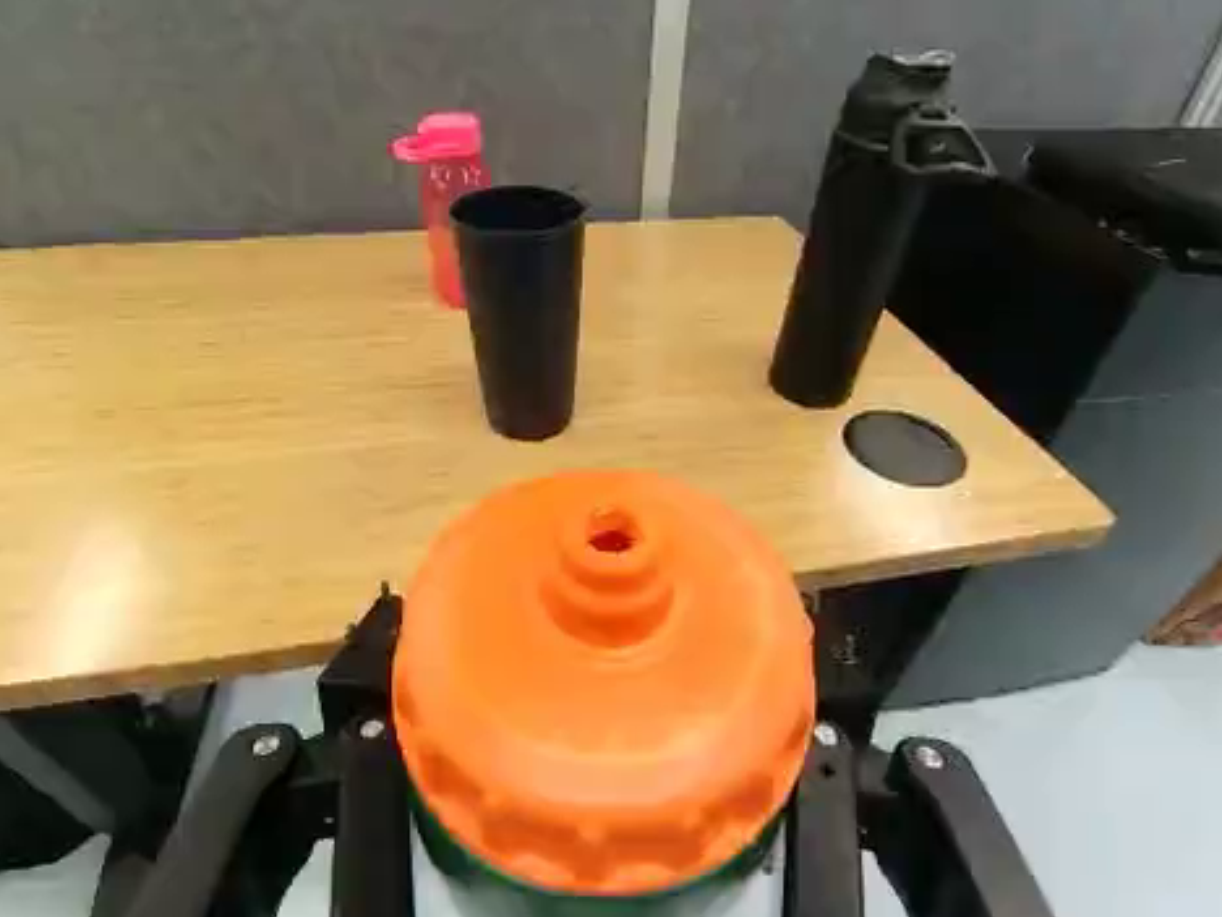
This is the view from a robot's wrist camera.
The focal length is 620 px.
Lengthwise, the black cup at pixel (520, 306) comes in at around 177 mm.
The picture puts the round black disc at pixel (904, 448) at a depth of 495 mm.
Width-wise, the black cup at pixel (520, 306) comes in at 77 mm.
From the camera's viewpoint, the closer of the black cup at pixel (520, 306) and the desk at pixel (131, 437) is the black cup.
